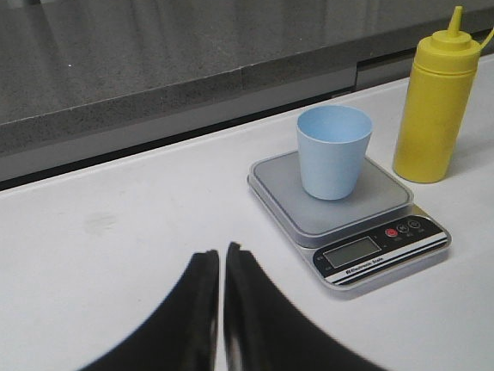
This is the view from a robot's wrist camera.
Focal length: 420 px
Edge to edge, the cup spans 7cm.
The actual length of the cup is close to 10cm.
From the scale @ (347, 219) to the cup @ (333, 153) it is 7cm.
